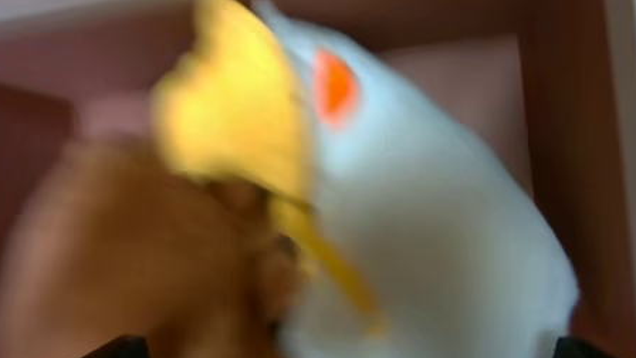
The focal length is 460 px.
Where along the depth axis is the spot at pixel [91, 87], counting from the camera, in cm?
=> Approx. 18.5 centimetres.
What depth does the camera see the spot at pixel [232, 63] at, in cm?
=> Approx. 11.2 centimetres.
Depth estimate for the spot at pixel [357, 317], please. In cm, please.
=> Approx. 11.8 centimetres.
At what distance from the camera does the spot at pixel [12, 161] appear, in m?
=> Approx. 0.168 metres.
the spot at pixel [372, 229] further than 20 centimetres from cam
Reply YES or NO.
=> NO.
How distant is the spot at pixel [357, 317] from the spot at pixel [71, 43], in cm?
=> Approx. 11.5 centimetres.
